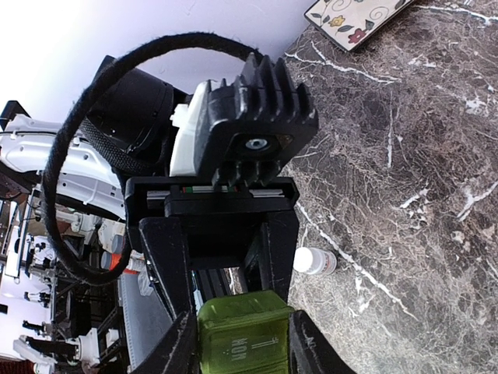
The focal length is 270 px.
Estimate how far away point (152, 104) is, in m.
0.171
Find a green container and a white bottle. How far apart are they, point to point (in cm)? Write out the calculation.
Green container: pixel (243, 327), depth ≈ 8.8 cm
White bottle: pixel (313, 261), depth ≈ 28.1 cm
Offset in the image plane ≈ 8.6 cm
Depth offset = 28.1 − 8.8 = 19.3 cm
Straight-line distance = √(offset in the image plane² + depth offset²) = √(8.6² + 19.3²) = 21.1 cm
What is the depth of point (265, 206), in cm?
14.1
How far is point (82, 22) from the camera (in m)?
0.396
